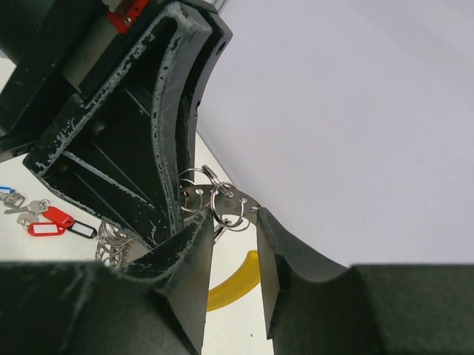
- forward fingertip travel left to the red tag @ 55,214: 15.5 cm
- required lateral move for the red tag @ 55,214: left
